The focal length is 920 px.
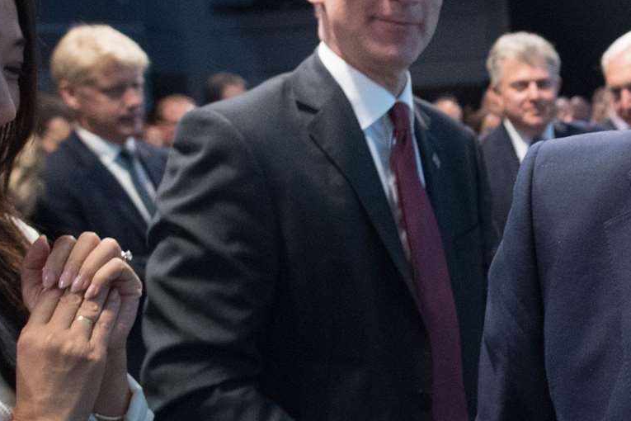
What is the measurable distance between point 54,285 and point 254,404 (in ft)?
1.32

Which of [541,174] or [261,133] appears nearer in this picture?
[541,174]

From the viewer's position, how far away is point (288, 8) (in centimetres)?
1012

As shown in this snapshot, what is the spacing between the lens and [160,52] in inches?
405

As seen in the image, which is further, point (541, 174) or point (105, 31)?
point (105, 31)

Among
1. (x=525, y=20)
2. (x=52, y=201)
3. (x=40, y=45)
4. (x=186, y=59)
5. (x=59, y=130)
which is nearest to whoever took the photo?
(x=40, y=45)

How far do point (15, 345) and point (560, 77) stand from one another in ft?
13.4

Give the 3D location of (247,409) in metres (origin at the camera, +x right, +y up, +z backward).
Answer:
(-0.11, -0.32, -1.49)

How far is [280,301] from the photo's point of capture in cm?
159

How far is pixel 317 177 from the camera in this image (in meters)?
1.60

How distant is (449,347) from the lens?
64.4 inches

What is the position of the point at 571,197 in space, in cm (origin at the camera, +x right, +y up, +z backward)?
(30, 2, -104)

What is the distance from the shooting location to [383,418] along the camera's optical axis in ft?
5.16

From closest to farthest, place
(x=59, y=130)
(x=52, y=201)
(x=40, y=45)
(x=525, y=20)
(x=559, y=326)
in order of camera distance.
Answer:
(x=559, y=326), (x=40, y=45), (x=52, y=201), (x=59, y=130), (x=525, y=20)

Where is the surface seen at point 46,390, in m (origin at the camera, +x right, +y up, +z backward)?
(-0.33, -0.22, -1.18)

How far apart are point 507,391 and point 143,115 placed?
3152mm

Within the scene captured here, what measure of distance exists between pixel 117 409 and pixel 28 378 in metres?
0.22

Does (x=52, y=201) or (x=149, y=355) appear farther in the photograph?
(x=52, y=201)

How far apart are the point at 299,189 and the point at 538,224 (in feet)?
1.96

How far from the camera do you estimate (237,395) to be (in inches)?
58.9

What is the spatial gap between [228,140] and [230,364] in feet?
1.21

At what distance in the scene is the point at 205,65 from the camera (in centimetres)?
1064

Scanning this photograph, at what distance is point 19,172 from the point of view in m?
3.26
